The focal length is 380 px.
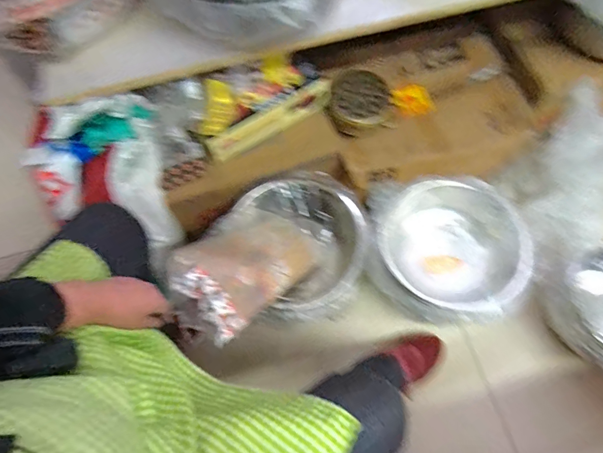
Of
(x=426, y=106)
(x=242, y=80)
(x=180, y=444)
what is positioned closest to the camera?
(x=180, y=444)

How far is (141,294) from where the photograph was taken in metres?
0.527

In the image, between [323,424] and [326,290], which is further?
[326,290]

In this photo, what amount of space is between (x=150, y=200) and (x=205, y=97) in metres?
0.217

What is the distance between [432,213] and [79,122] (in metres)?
0.770

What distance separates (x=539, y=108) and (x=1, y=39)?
3.566 feet

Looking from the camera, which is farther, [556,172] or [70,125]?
[556,172]

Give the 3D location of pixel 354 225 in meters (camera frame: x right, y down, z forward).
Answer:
(0.117, -0.002, 0.842)

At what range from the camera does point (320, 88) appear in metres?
0.837

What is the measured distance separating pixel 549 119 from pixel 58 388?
1.066m

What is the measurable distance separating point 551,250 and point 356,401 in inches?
26.51

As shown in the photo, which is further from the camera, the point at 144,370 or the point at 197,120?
the point at 197,120

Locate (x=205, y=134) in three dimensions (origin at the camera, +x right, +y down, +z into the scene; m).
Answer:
(-0.190, -0.183, 0.746)

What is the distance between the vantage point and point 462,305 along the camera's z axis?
2.544ft

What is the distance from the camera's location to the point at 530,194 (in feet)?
3.165

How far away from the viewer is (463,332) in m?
0.939

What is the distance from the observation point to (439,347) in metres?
0.845

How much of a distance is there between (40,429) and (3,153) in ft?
4.032

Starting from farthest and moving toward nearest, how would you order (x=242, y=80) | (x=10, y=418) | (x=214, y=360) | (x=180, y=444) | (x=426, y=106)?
(x=426, y=106)
(x=214, y=360)
(x=242, y=80)
(x=180, y=444)
(x=10, y=418)

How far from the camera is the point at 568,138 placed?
2.909 ft

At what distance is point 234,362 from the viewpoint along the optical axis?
2.907 feet

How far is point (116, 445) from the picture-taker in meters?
0.331

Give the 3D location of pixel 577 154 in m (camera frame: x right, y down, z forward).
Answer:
(0.644, -0.167, 0.882)
